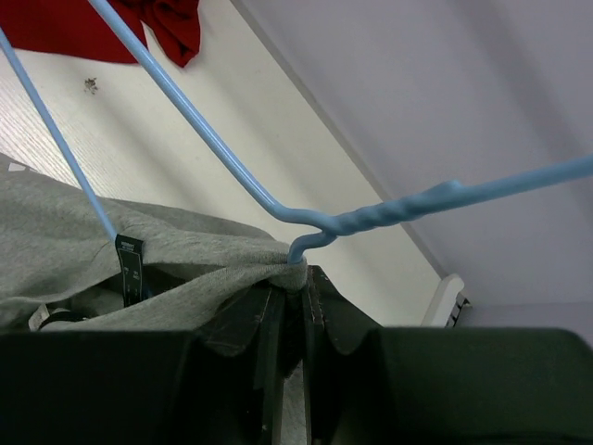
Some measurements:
1. what depth is the small black label at x=130, y=264 at
Use centimetres. A rough figure will do. Tell me briefly.
Maybe 17 cm.
2. Work out how far point x=240, y=42 is from the camera's viewpoint. Use centimetres. A rough figure will do. Tell me briefly.
It's 53 cm away.
3. Along the viewing direction, how far away is point x=282, y=75? Use centimetres. A rough figure will do. Tell me briefly.
56 cm, roughly.
4. Camera distance of point x=197, y=101? Use centimetres. A rough figure will do. Tell me briefly.
Estimated at 48 cm.
